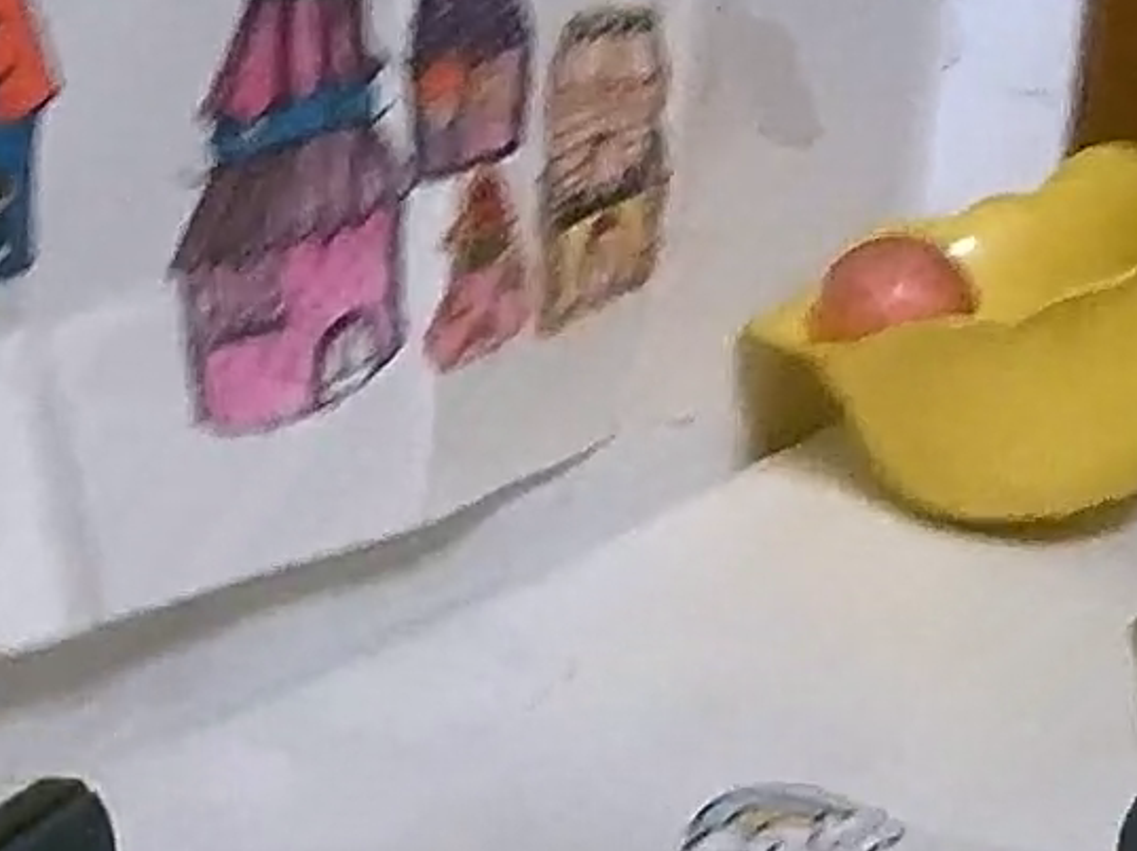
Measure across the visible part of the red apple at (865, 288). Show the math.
Real span ≈ 5.9 cm
Endpoints: (814, 300), (958, 268)
Span in the image = √((958 - 814)² + (300 - 268)²) = 148 px
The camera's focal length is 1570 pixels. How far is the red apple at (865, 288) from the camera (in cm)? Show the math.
Depth = focal length × real span / span in the image = 1570 × 5.9 / 148 = 62.6 cm
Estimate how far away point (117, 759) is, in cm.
37.1
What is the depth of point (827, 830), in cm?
38.5
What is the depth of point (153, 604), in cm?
36.6
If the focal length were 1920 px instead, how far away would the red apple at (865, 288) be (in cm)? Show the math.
Depth = focal length × real span / span in the image = 1920 × 5.9 / 148 = 76.5 cm
